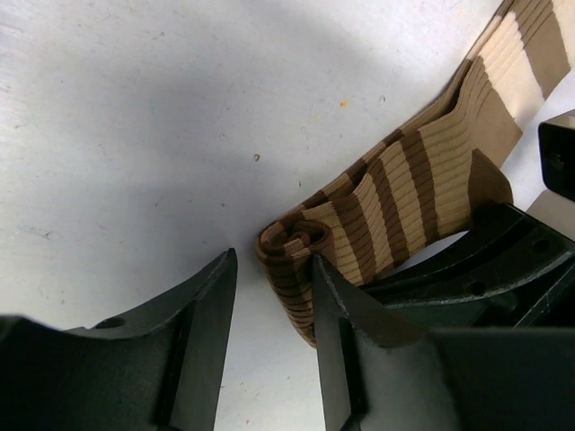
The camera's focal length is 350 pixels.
- Operator check: the long brown-and-cream striped sock seen at <414, 190> left or right of TCP?
- Going by the photo, right.
- I'd like the distance from the camera to the long brown-and-cream striped sock seen at <414, 190>. In millimeters, please.
- 182 mm, roughly.
